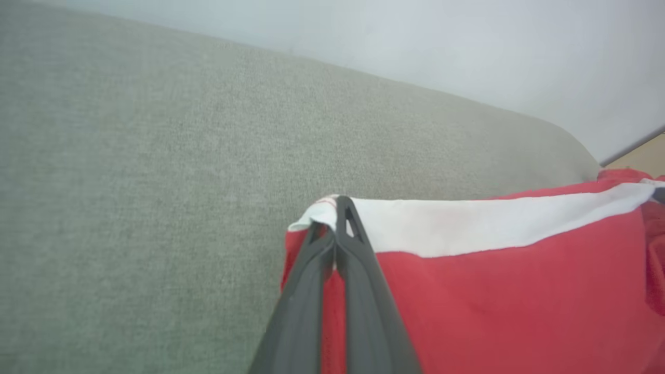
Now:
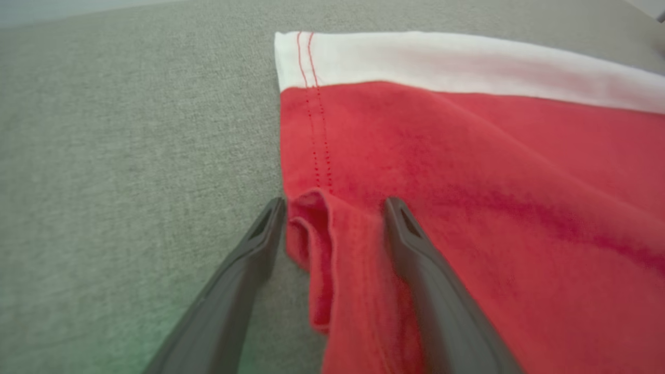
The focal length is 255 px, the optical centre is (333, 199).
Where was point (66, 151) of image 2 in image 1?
[256, 138]
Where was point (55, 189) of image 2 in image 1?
[252, 154]
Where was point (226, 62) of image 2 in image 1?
[336, 121]
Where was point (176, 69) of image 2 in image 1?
[310, 116]
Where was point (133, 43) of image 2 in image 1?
[286, 93]
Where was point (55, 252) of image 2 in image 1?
[253, 183]
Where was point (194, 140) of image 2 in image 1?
[321, 154]
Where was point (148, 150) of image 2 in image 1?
[299, 152]
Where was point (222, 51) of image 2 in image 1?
[333, 114]
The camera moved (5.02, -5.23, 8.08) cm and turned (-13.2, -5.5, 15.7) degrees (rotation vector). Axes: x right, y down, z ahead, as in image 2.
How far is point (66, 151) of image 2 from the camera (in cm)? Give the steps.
In image 1: (256, 138)
Lens distortion: too large to triangulate
Estimated depth ≈ 9.3 cm
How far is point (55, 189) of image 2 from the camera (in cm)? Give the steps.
In image 1: (252, 154)
Lens distortion: too large to triangulate
Estimated depth ≈ 8.7 cm
